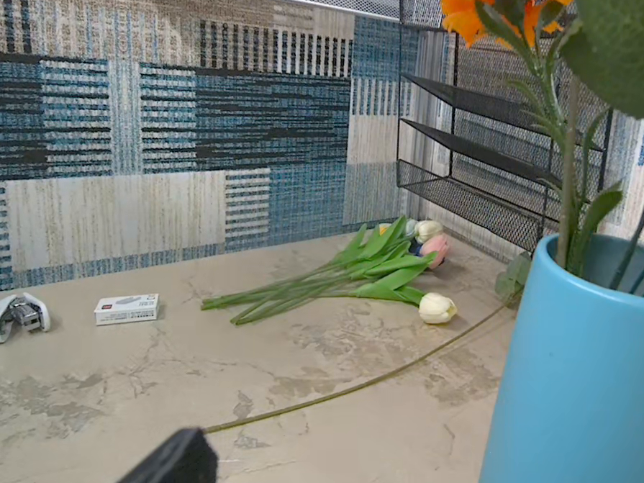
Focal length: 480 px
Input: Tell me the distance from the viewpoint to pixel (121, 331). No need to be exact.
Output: 0.58m.
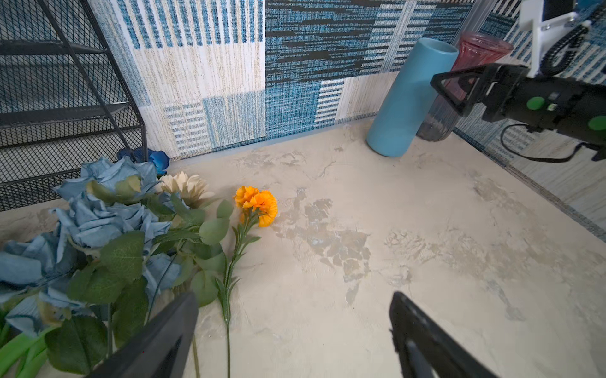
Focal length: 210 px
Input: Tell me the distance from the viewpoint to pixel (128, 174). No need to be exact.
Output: 0.24m.
